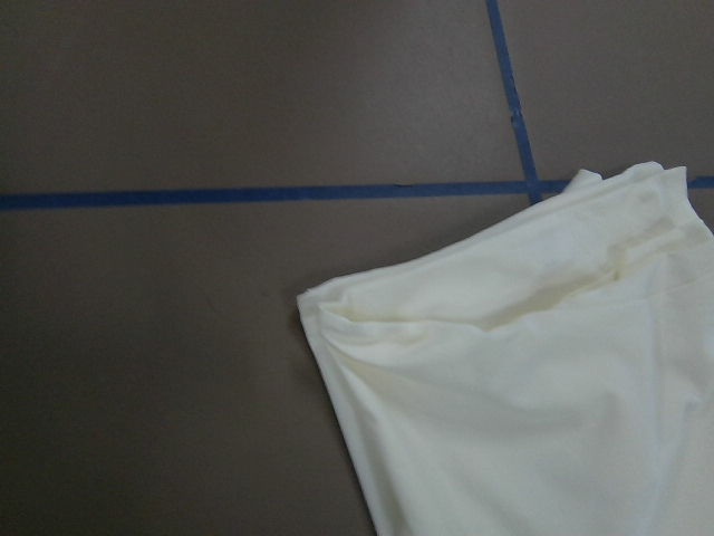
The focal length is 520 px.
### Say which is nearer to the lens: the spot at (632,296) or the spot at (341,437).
spot at (341,437)

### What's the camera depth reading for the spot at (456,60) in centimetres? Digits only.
39.9

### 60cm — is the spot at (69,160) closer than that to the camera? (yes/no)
yes

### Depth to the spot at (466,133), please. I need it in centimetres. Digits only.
38.1

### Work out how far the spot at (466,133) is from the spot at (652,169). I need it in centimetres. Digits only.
14.7

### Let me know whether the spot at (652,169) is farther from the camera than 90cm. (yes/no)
no

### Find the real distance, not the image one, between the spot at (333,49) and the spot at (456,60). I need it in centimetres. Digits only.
9.5

